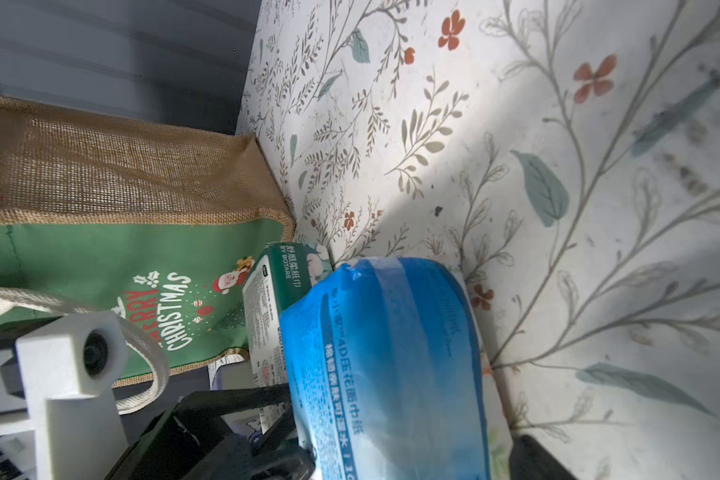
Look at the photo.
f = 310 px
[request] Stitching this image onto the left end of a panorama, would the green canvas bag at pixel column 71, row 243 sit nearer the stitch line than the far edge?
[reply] no
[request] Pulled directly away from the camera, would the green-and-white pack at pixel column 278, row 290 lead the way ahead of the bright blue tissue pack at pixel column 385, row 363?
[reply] yes
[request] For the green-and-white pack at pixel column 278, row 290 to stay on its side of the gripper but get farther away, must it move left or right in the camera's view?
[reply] left
